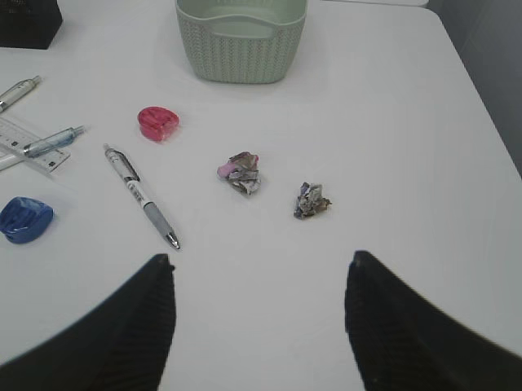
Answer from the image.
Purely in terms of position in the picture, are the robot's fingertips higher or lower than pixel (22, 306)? higher
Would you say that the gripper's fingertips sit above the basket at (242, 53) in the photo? no
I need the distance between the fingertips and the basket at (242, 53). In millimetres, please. 380 mm
